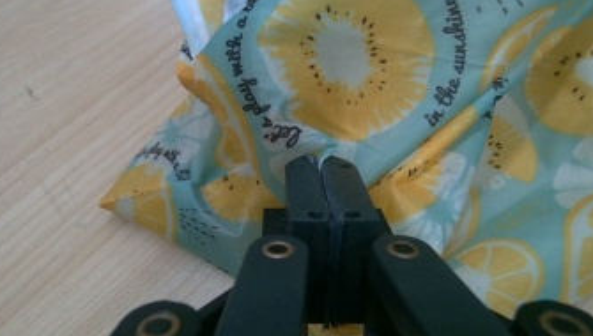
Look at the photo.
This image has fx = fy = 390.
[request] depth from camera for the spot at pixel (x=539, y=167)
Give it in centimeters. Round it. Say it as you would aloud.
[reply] twelve centimetres
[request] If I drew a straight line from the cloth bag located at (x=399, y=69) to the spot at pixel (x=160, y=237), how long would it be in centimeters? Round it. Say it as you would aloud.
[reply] twelve centimetres
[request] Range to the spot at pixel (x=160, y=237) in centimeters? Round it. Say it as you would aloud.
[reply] sixteen centimetres
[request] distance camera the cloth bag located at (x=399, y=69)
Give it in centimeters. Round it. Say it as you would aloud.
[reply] thirteen centimetres
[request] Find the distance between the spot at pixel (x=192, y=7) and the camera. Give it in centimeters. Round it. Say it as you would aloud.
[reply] twelve centimetres
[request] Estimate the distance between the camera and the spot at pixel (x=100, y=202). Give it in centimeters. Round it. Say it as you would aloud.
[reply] sixteen centimetres
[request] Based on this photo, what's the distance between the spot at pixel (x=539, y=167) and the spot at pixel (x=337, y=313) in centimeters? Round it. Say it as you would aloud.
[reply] nine centimetres
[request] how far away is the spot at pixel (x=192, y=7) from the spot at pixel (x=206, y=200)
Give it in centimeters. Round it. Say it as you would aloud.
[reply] six centimetres
